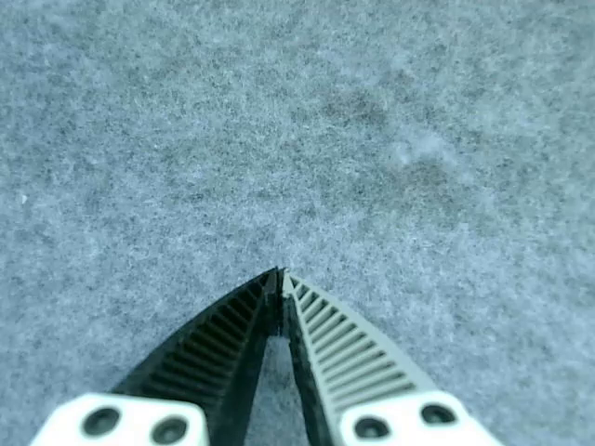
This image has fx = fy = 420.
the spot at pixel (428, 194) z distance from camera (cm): 13
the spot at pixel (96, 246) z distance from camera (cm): 15
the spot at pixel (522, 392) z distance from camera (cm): 13
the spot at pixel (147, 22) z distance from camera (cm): 14
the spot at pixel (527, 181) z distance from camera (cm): 13
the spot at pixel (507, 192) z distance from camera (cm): 13
